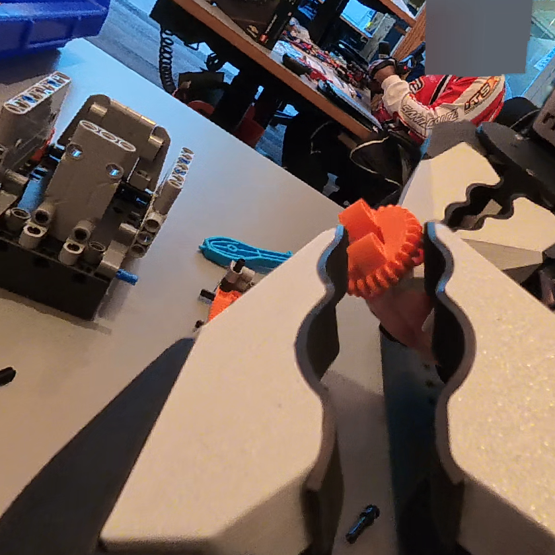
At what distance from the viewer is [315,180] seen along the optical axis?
1.902 m

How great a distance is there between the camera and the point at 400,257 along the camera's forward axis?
0.137 metres

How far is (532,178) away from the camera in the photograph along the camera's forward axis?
0.219m

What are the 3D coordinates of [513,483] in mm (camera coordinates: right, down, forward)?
(31, 27, 63)

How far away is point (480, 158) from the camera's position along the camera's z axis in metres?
0.221

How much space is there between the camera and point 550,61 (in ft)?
14.736

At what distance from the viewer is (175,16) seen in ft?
5.472

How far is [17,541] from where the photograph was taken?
7.0 cm

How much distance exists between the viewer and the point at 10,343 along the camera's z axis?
0.247 m

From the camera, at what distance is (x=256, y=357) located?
0.092 metres
